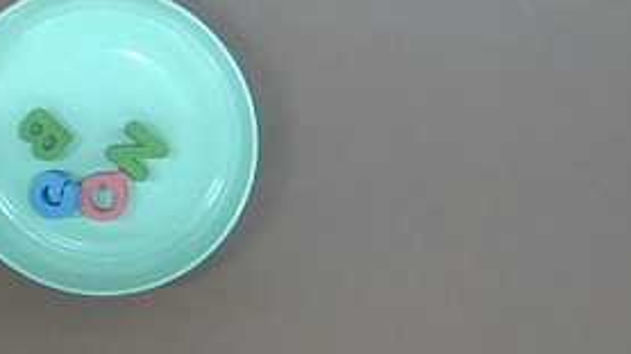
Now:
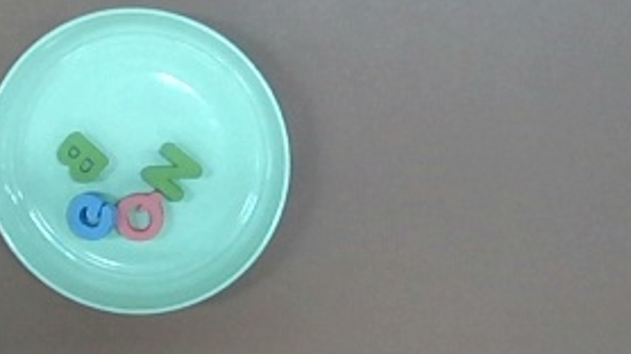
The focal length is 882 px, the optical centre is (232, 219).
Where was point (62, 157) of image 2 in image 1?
[24, 134]
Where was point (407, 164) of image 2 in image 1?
[377, 148]
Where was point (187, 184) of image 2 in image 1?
[152, 164]
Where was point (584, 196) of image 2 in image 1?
[553, 185]
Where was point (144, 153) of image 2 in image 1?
[108, 131]
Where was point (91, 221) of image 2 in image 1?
[54, 200]
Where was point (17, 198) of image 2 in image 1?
out of view
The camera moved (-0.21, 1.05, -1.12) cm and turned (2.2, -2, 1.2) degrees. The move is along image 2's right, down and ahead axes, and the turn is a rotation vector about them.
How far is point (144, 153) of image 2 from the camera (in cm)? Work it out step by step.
Match in image 1: (108, 131)
Lens distortion: small
Corrected for the turn = (108, 131) rotated by (-2.2, 2, -1.2) degrees = (138, 168)
Parallax in y = 168 - 153 = 15 px
Pixels from centre = 168 - 219 = -51 px
Depth = (focal length × move down - pixels from centre × move ahead) / parallax = (882 × 1.05 - (-51) × (-1.12)) / 15 = (926.1 - 57.12) / 15 = 868.98 / 15 = 57.9 cm
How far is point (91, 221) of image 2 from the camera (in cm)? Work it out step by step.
Match in image 1: (54, 200)
Lens distortion: small
Corrected for the turn = (54, 200) rotated by (-2.2, 2, -1.2) degrees = (86, 237)
Parallax in y = 237 - 221 = 16 px
Pixels from centre = 237 - 219 = 18 px
Depth = (focal length × move down - pixels from centre × move ahead) / parallax = (882 × 1.05 - 18 × (-1.12)) / 16 = (926.1 - (-20.16)) / 16 = 946.26 / 16 = 59.1 cm
